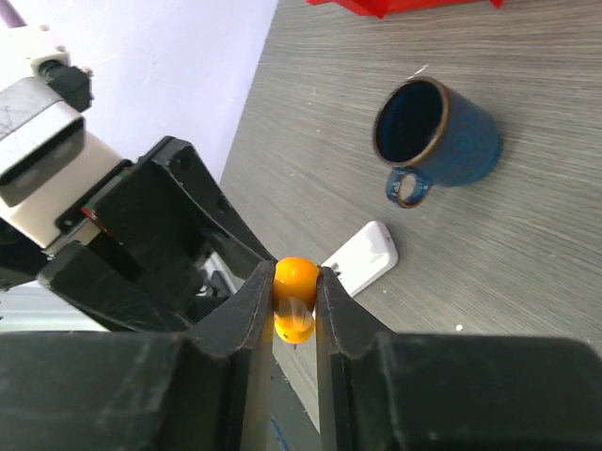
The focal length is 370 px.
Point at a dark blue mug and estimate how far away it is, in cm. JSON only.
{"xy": [439, 140], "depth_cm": 22.7}
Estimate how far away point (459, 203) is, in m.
0.295
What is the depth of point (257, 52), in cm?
70.6
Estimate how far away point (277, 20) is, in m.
0.654
